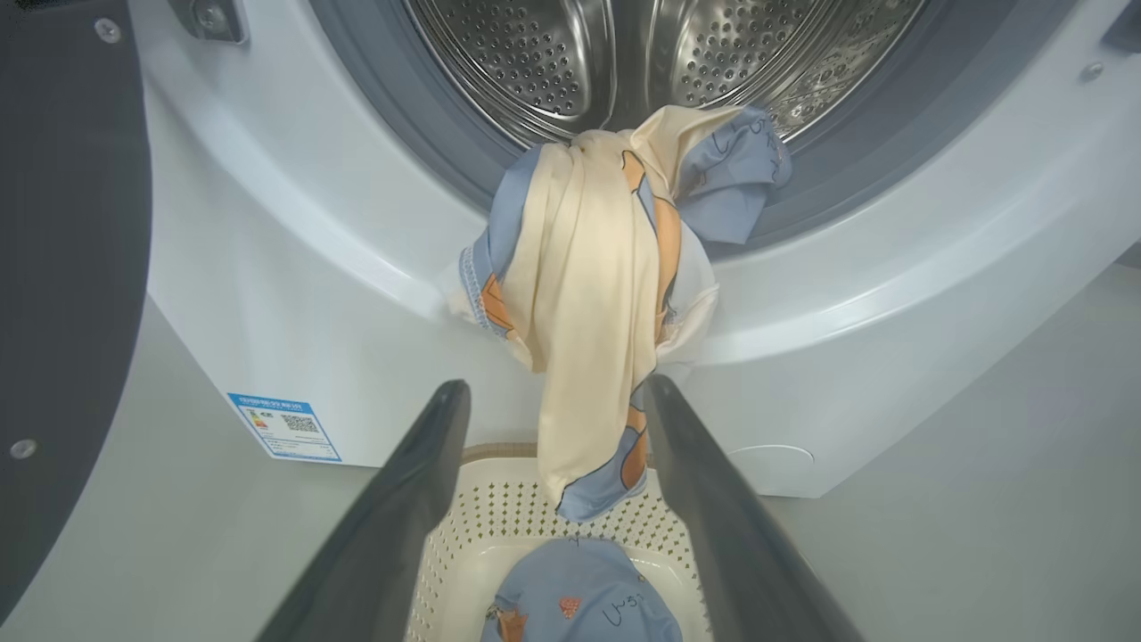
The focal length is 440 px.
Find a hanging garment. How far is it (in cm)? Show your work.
Location: (589, 295)
Opposite edges: (485, 230), (698, 331)
Size in the image = √((698 − 485)² + (331 − 230)²) = 236 px
Actual size ≈ 12.0 cm
Depth = focal length × actual size ÷ size in the image = 440 × 12.0 ÷ 236 = 22.4 cm
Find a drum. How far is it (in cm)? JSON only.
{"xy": [625, 54], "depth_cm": 48.1}
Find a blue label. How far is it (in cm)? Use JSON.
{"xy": [283, 425], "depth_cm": 35.8}
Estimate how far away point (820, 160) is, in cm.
23.1
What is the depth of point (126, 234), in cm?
15.3
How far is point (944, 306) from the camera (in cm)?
25.1
